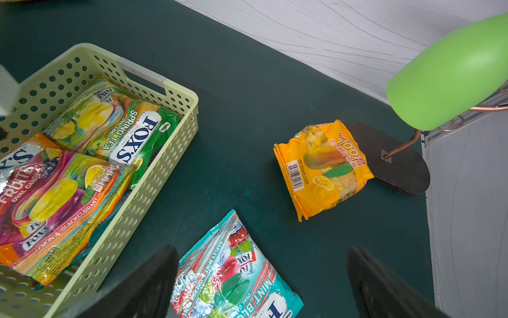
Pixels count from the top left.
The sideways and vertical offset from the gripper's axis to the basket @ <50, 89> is 12.4 inches to the left and 2.0 inches up.
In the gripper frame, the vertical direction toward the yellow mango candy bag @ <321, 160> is down.
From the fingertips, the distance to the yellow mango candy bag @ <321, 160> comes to 10.9 inches.
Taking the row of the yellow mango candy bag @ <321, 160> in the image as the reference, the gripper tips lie below it.
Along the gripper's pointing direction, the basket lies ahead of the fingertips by 8.4 inches.
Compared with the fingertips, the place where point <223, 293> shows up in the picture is lower.
